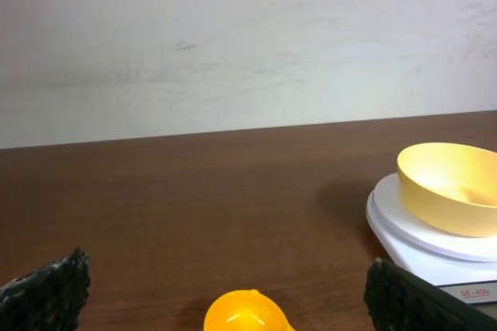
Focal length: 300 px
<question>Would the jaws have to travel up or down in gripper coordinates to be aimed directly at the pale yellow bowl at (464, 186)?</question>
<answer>down</answer>
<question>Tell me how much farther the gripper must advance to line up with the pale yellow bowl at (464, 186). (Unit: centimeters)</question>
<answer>22.0</answer>
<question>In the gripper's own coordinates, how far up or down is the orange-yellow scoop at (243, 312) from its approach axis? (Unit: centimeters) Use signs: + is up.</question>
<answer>-13.6</answer>
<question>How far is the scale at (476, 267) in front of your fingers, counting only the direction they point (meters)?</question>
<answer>0.128</answer>
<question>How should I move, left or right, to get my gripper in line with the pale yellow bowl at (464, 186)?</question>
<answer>right</answer>
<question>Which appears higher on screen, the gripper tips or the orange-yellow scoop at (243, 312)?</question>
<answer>the gripper tips</answer>
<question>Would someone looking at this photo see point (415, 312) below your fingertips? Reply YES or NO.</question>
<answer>YES</answer>
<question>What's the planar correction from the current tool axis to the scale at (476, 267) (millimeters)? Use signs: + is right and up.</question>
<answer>[218, -125]</answer>
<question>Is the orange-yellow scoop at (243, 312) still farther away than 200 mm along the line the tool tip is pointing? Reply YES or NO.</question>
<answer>NO</answer>
